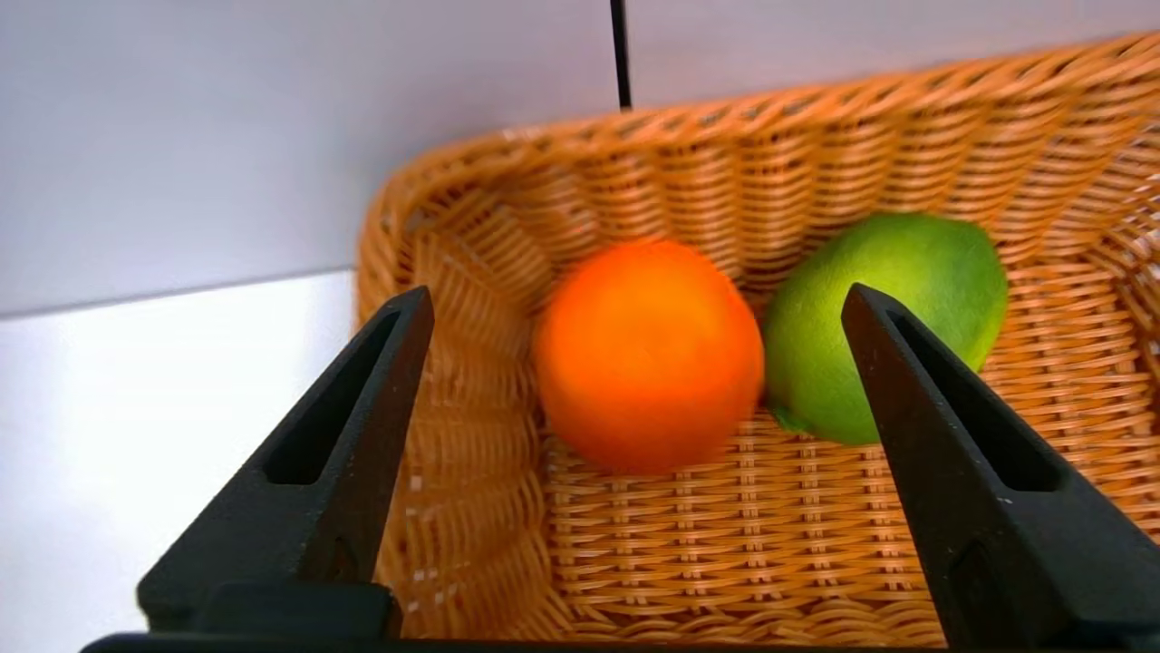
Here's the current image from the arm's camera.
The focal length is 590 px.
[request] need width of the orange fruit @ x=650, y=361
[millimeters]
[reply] Around 67 millimeters across.
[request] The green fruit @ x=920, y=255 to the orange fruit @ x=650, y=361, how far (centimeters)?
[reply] About 8.4 centimeters apart.
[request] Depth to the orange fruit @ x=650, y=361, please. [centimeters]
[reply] Approximately 16.1 centimeters.
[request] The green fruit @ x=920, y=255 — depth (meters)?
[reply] Somewhere near 0.168 meters.
